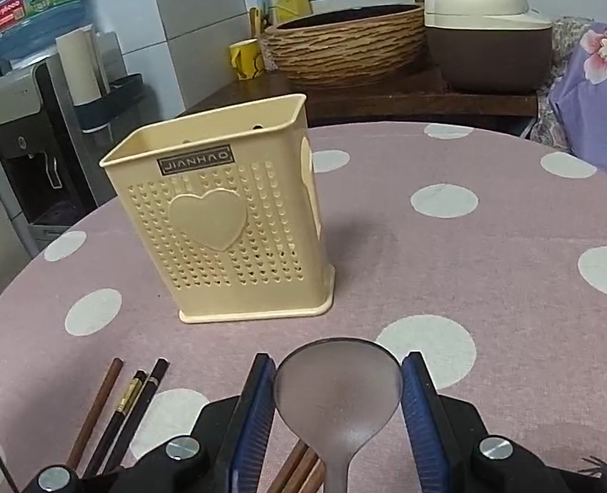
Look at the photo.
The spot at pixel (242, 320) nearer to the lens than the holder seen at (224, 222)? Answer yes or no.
No
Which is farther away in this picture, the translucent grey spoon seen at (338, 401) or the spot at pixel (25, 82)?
That's the spot at pixel (25, 82).
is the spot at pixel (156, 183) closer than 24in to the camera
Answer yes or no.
Yes
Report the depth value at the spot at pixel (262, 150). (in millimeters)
Estimated at 259mm.
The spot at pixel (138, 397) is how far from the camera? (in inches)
It's about 11.6in away.
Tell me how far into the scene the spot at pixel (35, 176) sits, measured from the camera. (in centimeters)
It's roughly 100.3cm from the lens.
